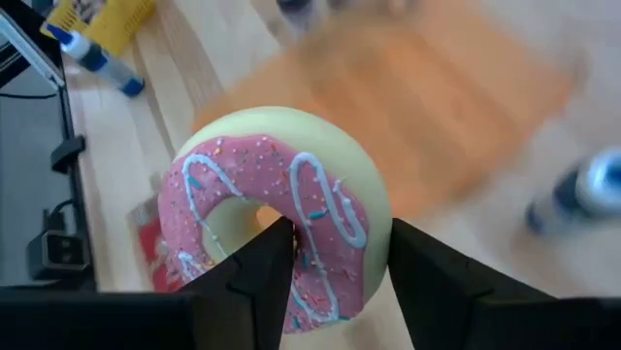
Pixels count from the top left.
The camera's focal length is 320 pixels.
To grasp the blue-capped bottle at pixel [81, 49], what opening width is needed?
1.2 inches
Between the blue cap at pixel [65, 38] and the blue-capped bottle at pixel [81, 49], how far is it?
0.7 inches
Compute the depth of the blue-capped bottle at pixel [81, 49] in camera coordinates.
14.4 inches
